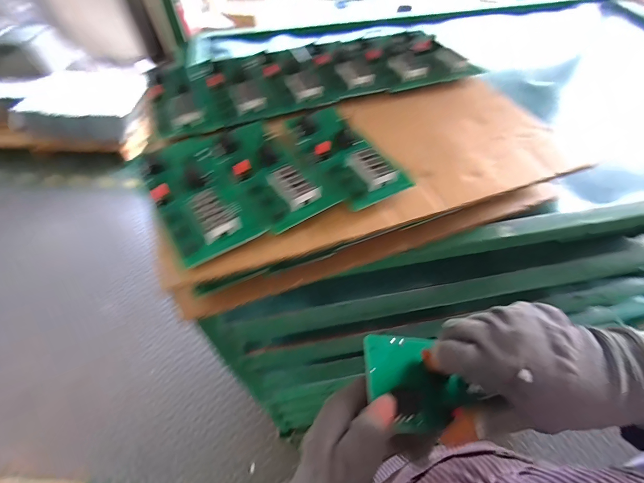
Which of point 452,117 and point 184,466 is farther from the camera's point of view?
point 184,466

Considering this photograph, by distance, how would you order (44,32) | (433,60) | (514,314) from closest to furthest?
1. (514,314)
2. (433,60)
3. (44,32)

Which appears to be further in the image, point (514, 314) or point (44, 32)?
point (44, 32)

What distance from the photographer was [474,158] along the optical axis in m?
0.323

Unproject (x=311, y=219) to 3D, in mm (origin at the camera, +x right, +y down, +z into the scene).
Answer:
(-8, -17, 265)

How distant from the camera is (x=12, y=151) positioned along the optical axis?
2.156m

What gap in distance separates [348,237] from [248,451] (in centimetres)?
116.6

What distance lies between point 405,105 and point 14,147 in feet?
8.675

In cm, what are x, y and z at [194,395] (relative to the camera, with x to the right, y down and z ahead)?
(-46.5, 56.4, 122.8)

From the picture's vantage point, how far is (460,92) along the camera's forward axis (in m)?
0.389

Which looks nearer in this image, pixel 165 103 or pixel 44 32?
pixel 165 103

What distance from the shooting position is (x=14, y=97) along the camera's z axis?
199.4cm

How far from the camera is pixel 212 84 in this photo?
0.376 metres

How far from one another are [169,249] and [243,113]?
0.584 feet

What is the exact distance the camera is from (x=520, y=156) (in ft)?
1.072

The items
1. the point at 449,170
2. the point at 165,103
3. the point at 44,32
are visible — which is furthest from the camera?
the point at 44,32

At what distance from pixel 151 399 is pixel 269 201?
126.7cm

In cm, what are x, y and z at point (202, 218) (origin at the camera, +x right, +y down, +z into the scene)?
(-8.6, -1.7, 24.1)

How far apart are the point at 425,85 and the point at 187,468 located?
1312 mm

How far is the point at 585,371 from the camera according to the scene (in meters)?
0.197

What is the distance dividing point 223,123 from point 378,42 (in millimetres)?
245

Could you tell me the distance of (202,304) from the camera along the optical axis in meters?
0.270

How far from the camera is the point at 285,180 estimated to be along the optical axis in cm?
26.6
